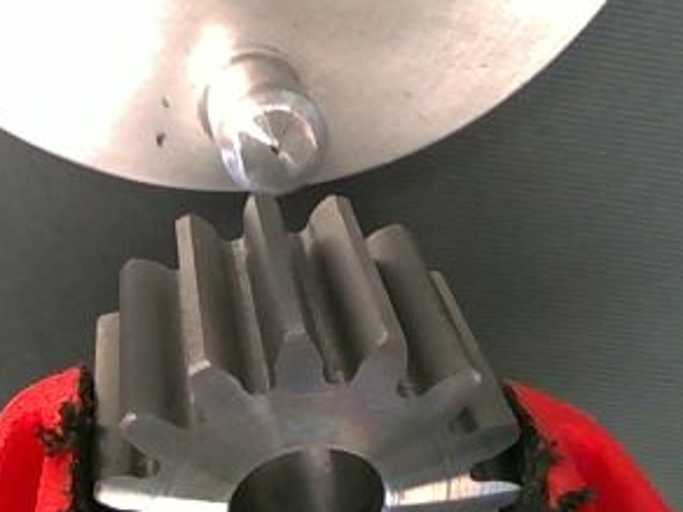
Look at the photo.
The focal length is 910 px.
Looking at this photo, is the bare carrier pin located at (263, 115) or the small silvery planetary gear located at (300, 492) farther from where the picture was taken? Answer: The bare carrier pin.
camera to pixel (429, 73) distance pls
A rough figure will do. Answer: 6 inches.
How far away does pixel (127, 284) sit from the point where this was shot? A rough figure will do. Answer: Its depth is about 4 inches.
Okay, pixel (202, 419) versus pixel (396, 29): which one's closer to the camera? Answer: It looks like pixel (202, 419) is nearer.
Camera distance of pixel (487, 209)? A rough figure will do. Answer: Maybe 6 inches.
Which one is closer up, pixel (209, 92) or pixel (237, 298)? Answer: Pixel (237, 298) sits closer.
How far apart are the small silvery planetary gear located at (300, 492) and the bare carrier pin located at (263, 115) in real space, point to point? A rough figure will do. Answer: Best guess: 2 inches.
